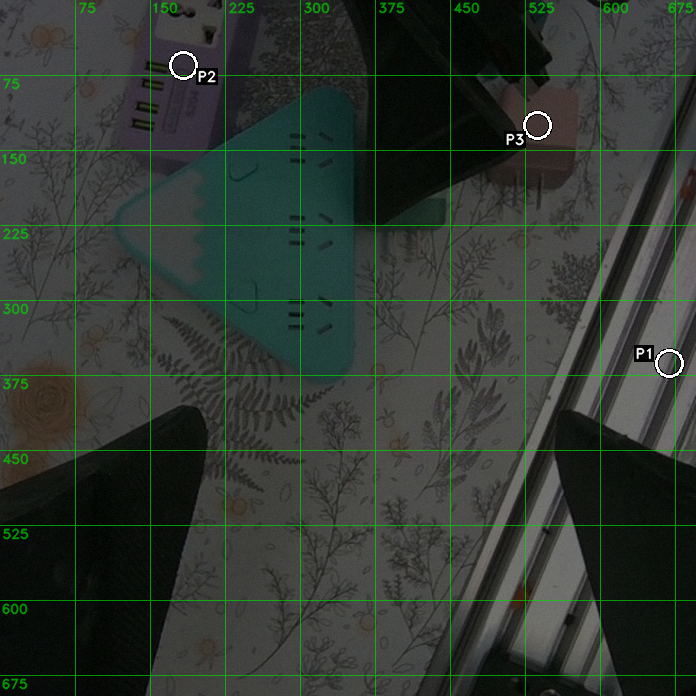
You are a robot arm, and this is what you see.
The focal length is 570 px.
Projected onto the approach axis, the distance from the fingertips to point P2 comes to 21.8cm.
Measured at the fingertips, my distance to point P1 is 22.6cm.
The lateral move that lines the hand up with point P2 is 10.2cm to the left.
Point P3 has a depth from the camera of 28.8cm.
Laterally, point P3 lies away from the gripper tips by 8.0cm to the right.
